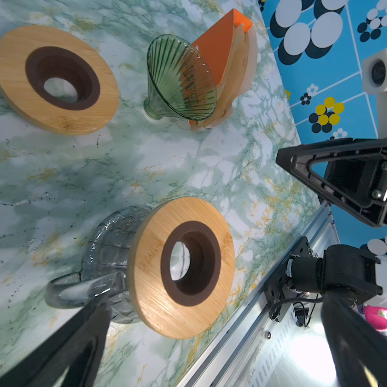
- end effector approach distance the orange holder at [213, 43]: 287 mm
